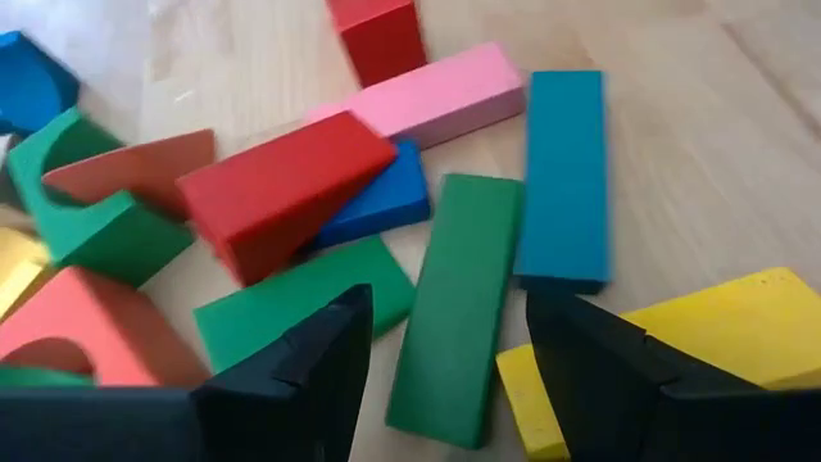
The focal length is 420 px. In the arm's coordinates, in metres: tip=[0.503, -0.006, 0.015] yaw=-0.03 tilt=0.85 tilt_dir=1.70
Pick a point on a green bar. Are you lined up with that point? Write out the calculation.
Green bar: pixel (457, 307)
Spot straight below the gripper: (453, 310)
Gap right in the image ≈ 0.001 m
Gap up in the image ≈ 0.001 m
Image right, in the arm's axes = (cos(yaw), sin(yaw)) = (cos(-0.03), sin(-0.03)) = (1.000, -0.030)
Image up, in the arm's axes = (-sin(yaw), cos(yaw)) = (0.030, 1.000)
Move = gap right * image right + gap up * image up = 0.001 * (1.000, -0.030) + 0.001 * (0.030, 1.000) = (0.001, 0.001) m
New position = tip + move = (0.503, -0.006) + (0.001, 0.001) = (0.504, -0.005) m
Length of the move = sqrt(0.001^2 + 0.001^2) = 0.001 m
Lined up (within 0.02 m)? 0.001 < 0.02, so yes
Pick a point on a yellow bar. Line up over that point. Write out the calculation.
Yellow bar: pixel (720, 334)
Spot straight below the gripper: (453, 310)
Gap right in the image ≈ 0.062 m
Gap up in the image ≈ -0.009 m
Image right, in the arm's axes = (cos(yaw), sin(yaw)) = (cos(-0.03), sin(-0.03)) = (1.000, -0.030)
Image up, in the arm's axes = (-sin(yaw), cos(yaw)) = (0.030, 1.000)
Move = gap right * image right + gap up * image up = 0.062 * (1.000, -0.030) + (-0.009) * (0.030, 1.000) = (0.062, -0.011) m
New position = tip + move = (0.503, -0.006) + (0.062, -0.011) = (0.565, -0.017) m
Length of the move = sqrt(0.062^2 + (-0.011)^2) = 0.063 m
Lined up already (within 0.02 m)? 0.063 >= 0.02, so no
